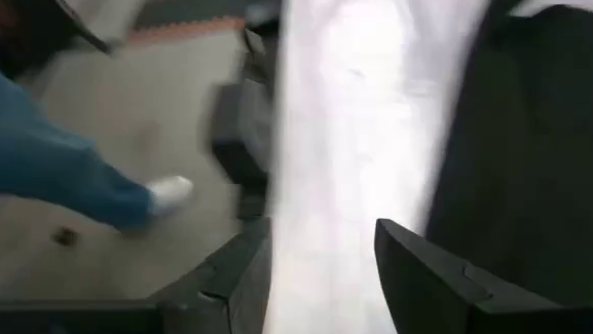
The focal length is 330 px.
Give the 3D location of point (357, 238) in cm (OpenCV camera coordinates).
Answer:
(3.3, 3.9, 17.9)

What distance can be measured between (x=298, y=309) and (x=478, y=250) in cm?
9.4

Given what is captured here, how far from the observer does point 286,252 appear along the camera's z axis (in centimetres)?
18.0

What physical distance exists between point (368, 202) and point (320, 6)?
20.3 centimetres

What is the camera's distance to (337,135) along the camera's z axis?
0.719 feet

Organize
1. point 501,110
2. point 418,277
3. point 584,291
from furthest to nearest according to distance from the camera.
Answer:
point 501,110, point 584,291, point 418,277

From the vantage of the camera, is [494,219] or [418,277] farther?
[494,219]

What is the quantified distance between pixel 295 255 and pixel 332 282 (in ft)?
0.079

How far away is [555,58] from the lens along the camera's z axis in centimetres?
22.4

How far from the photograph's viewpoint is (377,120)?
22.1 cm

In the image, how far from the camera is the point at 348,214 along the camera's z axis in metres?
0.187

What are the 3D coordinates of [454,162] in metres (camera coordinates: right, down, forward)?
(0.092, -0.002, 0.193)

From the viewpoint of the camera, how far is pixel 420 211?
0.595 feet

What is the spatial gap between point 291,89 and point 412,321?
0.642 ft

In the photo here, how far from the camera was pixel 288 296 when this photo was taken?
168mm

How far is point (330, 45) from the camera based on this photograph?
10.69 inches

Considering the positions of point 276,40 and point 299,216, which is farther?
point 276,40
